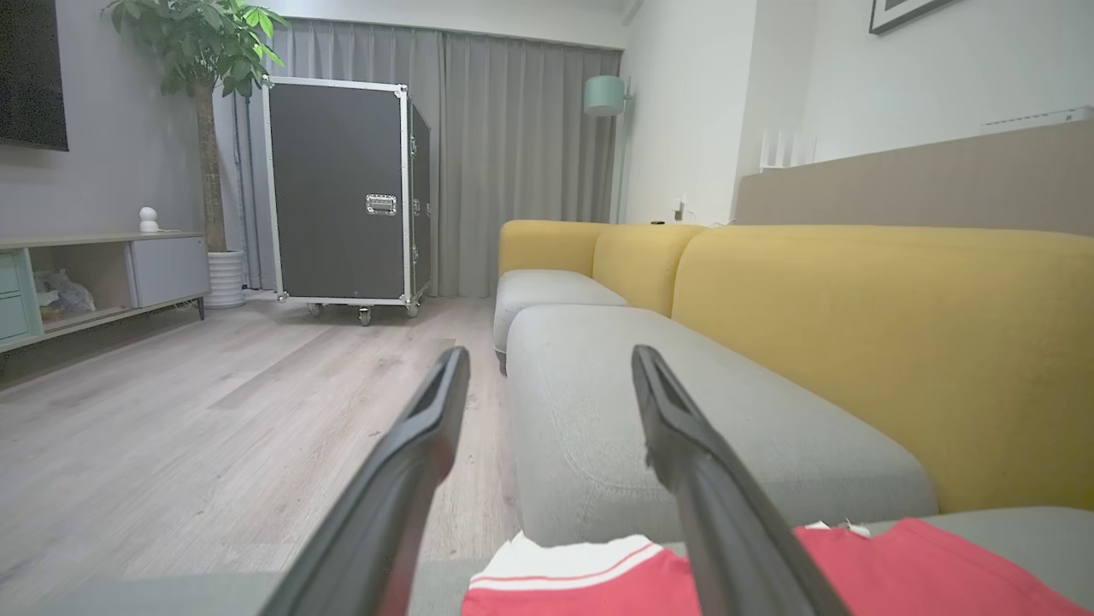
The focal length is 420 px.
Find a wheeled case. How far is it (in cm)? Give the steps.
Position in the image: (347, 129)
Edges: (344, 81), (358, 305)
Span in the image = sqrt((358 - 344)^2 + (305 - 81)^2) = 224 px
Physical span ≈ 118.0 cm
Distance = focal length * physical span / span in the image = 420 * 118.0 / 224 = 221.2 cm
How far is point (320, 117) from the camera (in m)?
2.14
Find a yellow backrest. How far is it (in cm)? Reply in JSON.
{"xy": [925, 323], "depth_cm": 65.1}
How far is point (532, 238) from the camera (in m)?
2.70
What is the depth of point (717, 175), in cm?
188.1
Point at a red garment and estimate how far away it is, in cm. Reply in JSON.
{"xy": [917, 571], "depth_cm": 32.4}
